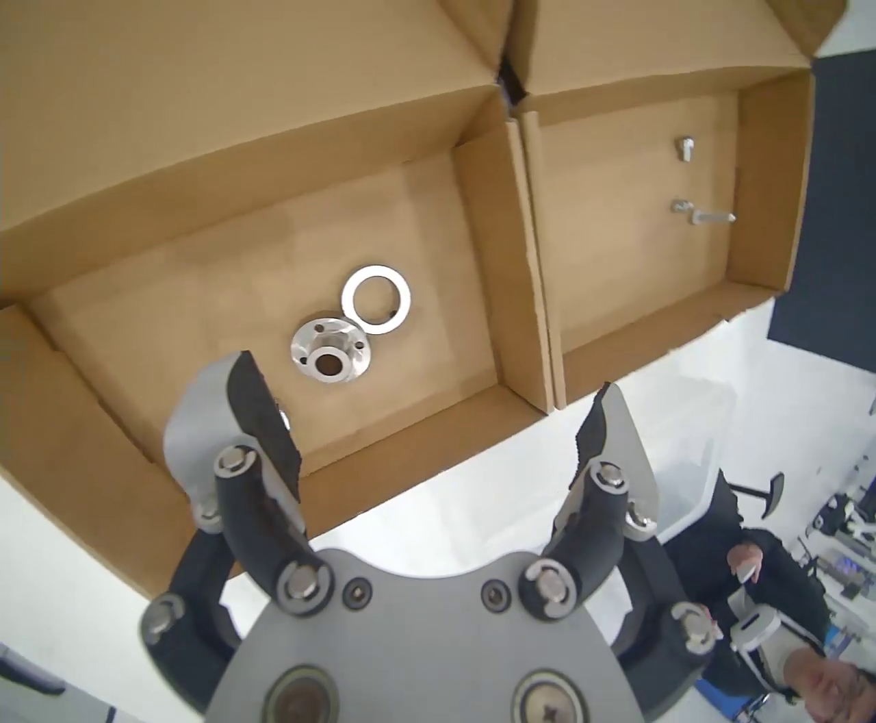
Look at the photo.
Query: Looking at the hub at (332, 348), how wide is it? Roughly is fine. Tell me briefly.
Result: Just about 6 cm.
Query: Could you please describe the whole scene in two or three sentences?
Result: Two open cardboard boxes sit side by side on a white surface, the left one holding a metal ring and a flanged metal part and the right one holding a few small metal pieces. A grey and black gripper reaches in from the bottom of the view. A person in dark clothing is visible at the lower right.
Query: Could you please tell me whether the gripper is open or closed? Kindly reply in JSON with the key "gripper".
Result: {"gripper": "open"}
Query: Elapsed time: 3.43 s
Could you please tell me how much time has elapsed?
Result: The elapsed time is 3.43 s.
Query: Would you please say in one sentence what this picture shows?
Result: A two-fingered robot gripper is held above two open cardboard boxes containing a few metal parts.
